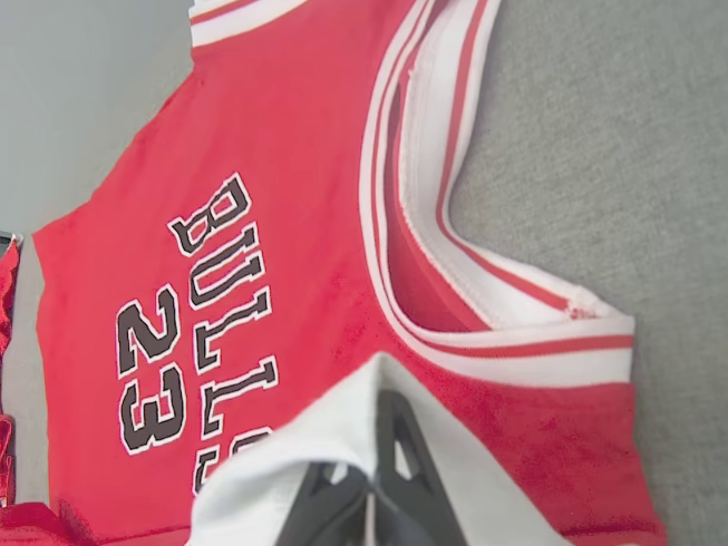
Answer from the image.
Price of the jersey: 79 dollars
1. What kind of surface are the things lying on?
They are lying on a plain grey surface that looks like fabric.
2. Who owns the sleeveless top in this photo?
I can't tell who owns it from the photo.
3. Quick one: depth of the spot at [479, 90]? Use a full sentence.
In camera coordinates, the spot at [479, 90] has a depth of 8.3 in.
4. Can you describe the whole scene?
A red sleeveless jersey with white and red striped trim lies spread out on a grey surface, with BULLS and the number 23 on it in dark characters outlined in white. A dark gripper and something white, like cloth, are in front of it at the bottom of the view. Some other red material shows at the left edge.
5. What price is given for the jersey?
The price given for the jersey is 79 dollars.
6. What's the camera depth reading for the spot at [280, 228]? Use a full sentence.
Relative to the camera, the spot at [280, 228] sits at a depth of 10.3 in.
